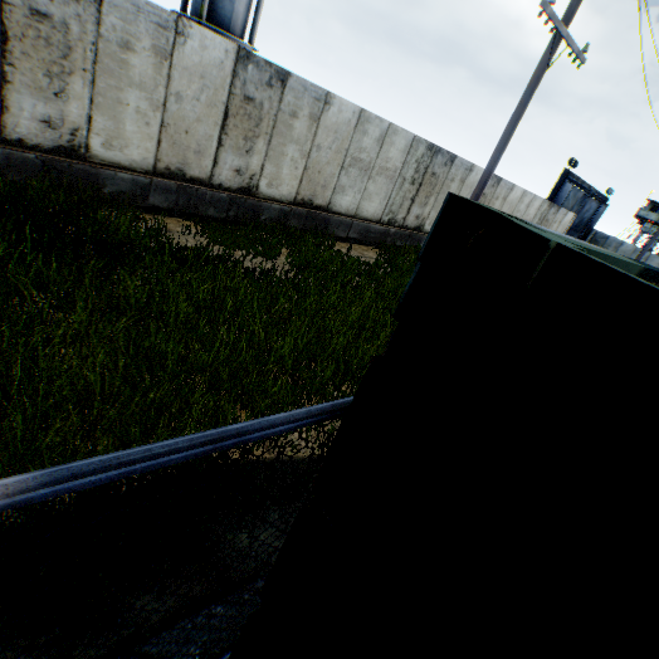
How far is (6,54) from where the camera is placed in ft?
21.5

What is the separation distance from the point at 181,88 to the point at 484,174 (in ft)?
21.1

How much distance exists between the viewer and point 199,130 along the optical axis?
876cm

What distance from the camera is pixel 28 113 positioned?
23.3ft

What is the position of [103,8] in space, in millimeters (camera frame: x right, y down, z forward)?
(-3738, -5362, 6849)

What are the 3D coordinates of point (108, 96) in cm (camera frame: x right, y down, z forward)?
(-402, -429, 756)

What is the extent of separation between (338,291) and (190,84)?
509 cm

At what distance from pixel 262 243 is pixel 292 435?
611cm

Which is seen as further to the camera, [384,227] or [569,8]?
[384,227]

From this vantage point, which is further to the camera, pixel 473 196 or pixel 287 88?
pixel 287 88

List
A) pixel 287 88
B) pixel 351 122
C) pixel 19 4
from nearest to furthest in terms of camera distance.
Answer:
pixel 19 4 < pixel 287 88 < pixel 351 122

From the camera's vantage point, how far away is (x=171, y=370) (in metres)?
4.46

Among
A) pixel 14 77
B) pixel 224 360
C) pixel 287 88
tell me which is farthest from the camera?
pixel 287 88

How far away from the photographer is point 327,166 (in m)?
11.2

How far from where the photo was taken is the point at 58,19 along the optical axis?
664 centimetres

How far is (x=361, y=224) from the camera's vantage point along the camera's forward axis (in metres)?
13.1

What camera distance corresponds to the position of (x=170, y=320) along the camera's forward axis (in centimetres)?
522

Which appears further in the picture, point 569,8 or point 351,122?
point 351,122

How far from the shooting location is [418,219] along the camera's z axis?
1475 centimetres

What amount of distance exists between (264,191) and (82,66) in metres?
4.35

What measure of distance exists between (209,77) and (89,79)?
2171 mm

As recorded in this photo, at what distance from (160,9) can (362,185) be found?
6565mm

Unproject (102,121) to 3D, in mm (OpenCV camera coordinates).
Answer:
(-4222, -3907, 7725)
